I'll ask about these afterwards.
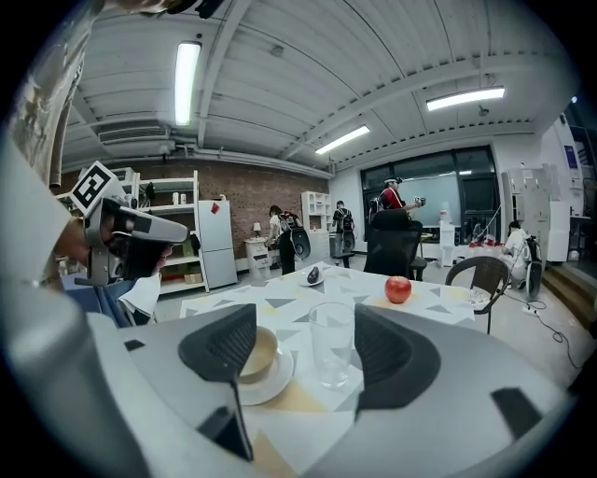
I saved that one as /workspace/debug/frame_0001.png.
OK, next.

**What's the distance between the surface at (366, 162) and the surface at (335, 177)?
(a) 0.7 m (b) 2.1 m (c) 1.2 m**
c

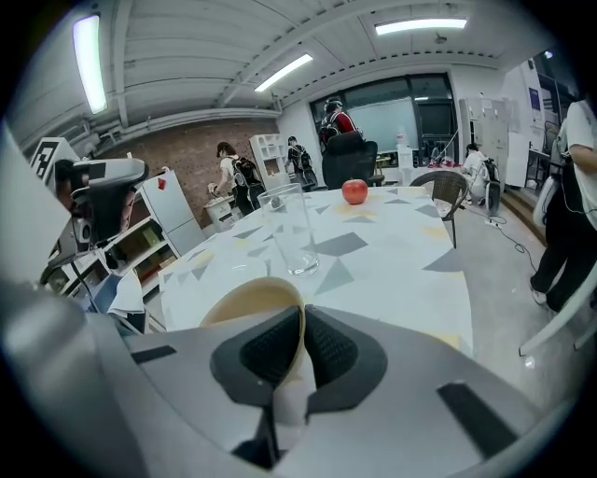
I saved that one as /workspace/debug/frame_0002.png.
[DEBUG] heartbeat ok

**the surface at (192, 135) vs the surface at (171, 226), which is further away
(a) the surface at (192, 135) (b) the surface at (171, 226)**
a

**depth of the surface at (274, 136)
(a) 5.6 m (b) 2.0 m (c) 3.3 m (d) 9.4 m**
c

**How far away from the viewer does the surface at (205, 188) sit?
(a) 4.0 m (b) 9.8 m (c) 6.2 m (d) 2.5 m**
d

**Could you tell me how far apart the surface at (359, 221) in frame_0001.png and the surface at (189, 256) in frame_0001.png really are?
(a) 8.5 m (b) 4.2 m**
b

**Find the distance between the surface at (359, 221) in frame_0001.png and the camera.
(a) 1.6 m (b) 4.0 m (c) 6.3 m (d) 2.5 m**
b

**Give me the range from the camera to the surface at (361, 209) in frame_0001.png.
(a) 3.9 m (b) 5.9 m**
a

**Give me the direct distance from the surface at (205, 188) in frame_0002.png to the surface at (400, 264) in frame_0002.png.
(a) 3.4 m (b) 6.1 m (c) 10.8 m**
a

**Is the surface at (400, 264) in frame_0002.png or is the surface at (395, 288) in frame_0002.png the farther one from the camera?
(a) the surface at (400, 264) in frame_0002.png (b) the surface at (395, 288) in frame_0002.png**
a

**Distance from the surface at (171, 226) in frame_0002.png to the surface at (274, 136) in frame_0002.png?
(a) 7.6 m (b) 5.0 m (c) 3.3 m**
c

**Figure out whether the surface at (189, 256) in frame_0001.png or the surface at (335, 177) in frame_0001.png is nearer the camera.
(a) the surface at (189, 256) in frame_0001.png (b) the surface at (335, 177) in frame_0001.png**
a

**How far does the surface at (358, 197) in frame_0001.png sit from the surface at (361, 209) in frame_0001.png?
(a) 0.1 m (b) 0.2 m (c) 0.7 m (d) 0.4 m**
d

